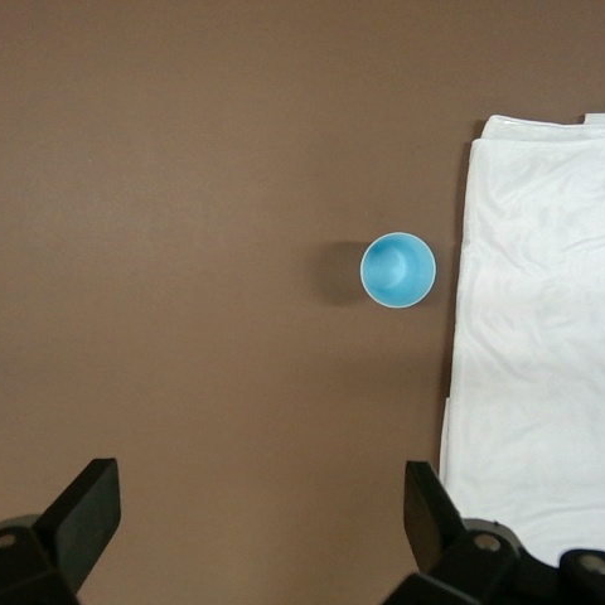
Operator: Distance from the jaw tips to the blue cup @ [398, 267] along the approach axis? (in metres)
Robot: 0.417 m.
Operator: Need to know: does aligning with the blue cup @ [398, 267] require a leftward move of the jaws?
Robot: No.
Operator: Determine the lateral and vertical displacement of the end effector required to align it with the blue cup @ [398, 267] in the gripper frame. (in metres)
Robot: 0.134 m right, then 0.073 m up.
